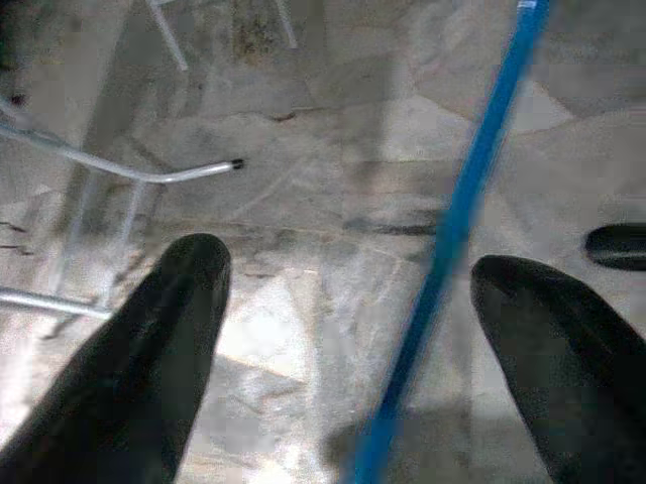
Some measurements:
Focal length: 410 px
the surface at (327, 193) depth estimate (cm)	90.5
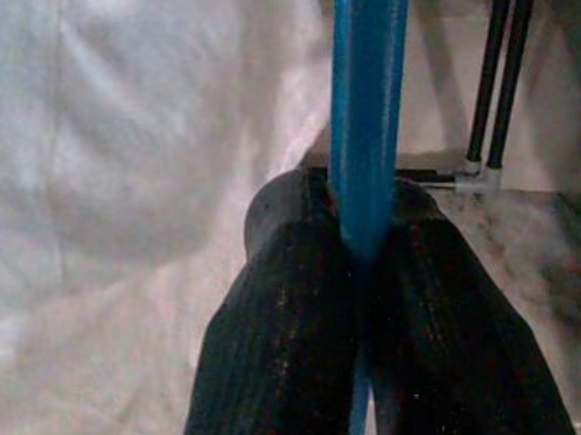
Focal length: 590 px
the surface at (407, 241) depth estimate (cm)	7.2
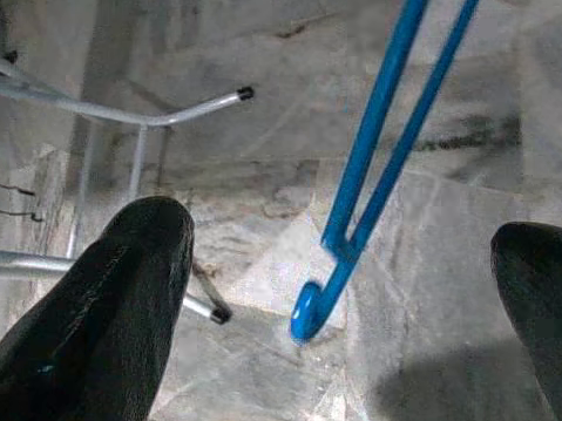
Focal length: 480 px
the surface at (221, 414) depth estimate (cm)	96.4
